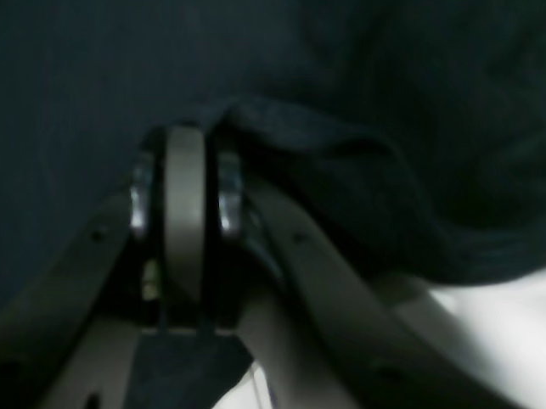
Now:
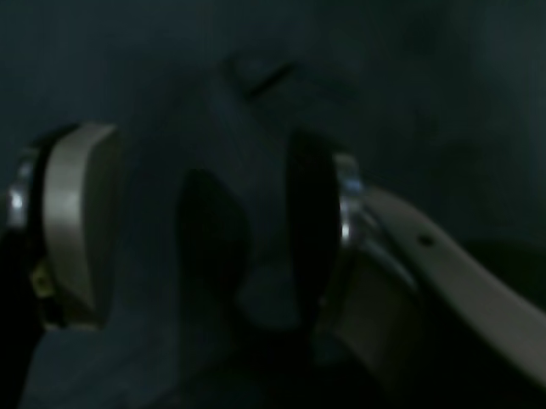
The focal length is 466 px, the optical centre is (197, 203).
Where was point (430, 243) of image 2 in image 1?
on the gripper
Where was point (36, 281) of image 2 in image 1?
on the gripper
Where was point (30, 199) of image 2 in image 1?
on the gripper
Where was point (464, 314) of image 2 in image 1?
on the gripper
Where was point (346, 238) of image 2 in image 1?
on the gripper
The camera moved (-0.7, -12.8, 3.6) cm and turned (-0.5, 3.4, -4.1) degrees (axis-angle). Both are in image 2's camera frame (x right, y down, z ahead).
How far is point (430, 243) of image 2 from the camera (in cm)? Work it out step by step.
Match in image 1: it moves with the camera, so can't triangulate
Depth ~ 7.8 cm
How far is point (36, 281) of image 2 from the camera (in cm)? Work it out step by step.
Match in image 1: it moves with the camera, so can't triangulate
Depth ~ 8.9 cm
